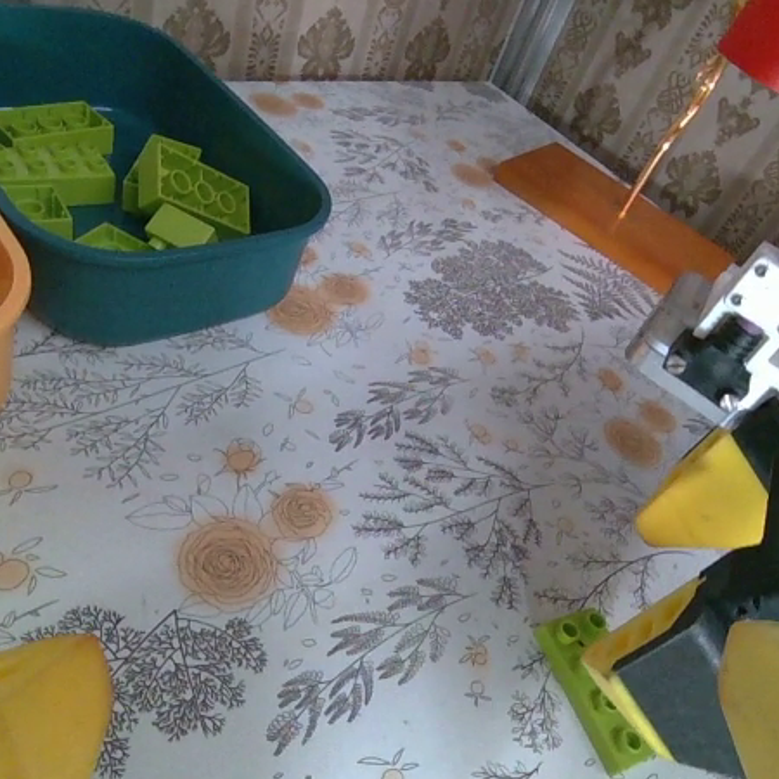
side shift to align with the lime green brick near [73, 122]	8.0 inches to the left
fingertip plane to the lime green brick near [73, 122]	14.8 inches
Up/down (gripper camera) from the tool axis to the lime green brick near [73, 122]	Up
